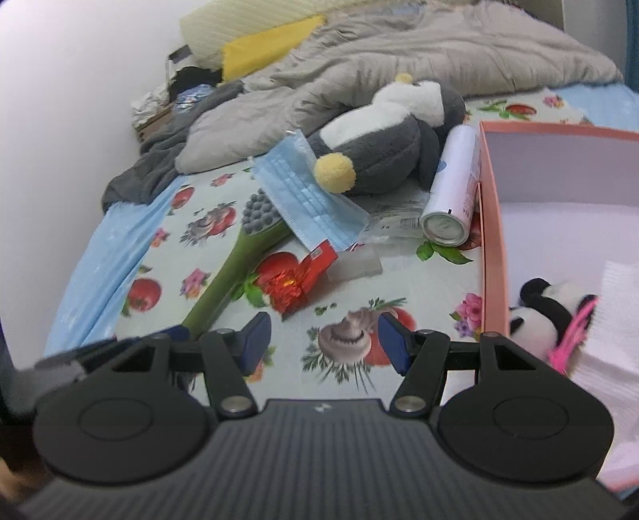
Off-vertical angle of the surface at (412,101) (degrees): 62
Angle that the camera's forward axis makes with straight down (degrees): 41
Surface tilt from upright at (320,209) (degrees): 51
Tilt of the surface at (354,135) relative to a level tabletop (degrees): 13
